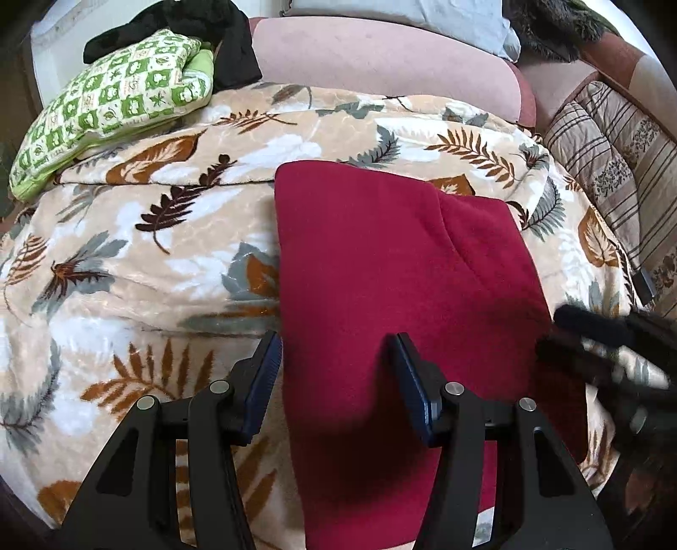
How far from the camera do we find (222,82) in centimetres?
35.3

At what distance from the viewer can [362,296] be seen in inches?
5.11

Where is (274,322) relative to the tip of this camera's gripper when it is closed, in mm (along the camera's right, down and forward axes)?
(-41, -4, 44)

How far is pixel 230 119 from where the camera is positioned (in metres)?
0.37

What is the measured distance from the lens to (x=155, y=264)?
196 millimetres

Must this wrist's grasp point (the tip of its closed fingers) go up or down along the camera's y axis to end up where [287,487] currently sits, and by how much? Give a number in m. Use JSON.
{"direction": "down", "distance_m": 0.089}

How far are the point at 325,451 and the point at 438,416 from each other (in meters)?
0.06

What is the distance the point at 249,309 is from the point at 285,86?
42.6 centimetres

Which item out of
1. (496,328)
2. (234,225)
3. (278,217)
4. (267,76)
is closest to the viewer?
(496,328)

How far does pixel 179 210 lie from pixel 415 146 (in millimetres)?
326

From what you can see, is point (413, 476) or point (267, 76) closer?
point (413, 476)

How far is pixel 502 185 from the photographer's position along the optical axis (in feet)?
1.01

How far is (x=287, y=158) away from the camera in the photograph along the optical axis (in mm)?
298

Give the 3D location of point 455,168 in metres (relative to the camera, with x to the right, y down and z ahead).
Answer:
(0.171, -0.155, 0.320)

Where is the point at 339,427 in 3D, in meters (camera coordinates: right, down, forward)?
(0.002, 0.065, 0.099)

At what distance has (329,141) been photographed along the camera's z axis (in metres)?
0.32

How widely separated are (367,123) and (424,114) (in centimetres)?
17.4

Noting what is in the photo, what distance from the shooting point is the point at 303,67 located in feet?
1.21

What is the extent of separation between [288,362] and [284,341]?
12 millimetres

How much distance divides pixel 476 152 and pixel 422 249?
345 mm

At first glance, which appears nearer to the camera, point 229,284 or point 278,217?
point 278,217

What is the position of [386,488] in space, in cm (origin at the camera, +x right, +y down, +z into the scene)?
(2.3, 9.3, 8.6)

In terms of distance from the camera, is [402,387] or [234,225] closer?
[402,387]

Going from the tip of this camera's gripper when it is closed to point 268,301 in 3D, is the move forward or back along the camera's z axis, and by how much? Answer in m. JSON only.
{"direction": "forward", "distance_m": 0.055}

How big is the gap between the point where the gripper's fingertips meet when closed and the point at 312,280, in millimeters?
35

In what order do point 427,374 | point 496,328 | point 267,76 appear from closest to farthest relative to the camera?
point 427,374 < point 496,328 < point 267,76

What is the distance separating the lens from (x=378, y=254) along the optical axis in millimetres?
146
